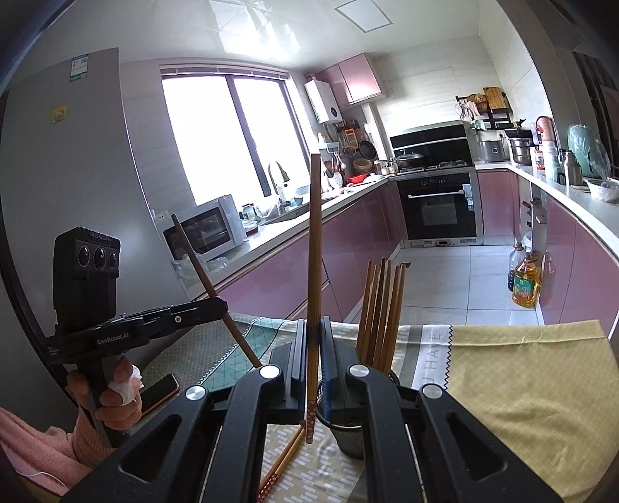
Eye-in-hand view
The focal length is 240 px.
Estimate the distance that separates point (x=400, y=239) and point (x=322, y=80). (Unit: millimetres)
2109
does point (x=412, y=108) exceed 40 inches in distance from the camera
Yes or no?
yes
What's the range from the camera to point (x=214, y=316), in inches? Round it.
7
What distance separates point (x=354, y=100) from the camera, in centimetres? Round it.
216
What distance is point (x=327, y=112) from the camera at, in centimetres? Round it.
214
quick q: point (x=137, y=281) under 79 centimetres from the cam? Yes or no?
yes
